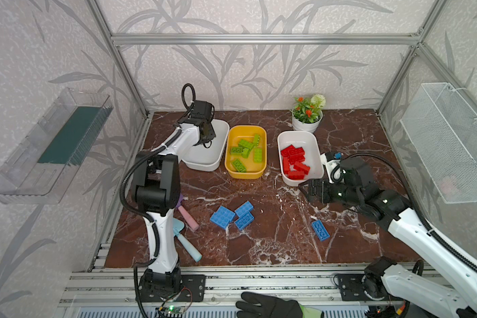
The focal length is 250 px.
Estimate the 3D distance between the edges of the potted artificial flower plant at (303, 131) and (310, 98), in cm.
14.3
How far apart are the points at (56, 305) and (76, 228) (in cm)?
21.0
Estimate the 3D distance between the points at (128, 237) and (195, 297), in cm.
31.3
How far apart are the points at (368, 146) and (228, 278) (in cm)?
78.1
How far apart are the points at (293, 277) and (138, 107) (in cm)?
100.8
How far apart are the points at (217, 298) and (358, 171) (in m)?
0.563
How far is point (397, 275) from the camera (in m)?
0.611
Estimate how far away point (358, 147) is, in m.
1.097
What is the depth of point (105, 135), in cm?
96.7
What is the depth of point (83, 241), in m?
0.827
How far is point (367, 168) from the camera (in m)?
0.581
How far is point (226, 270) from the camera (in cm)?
79.9
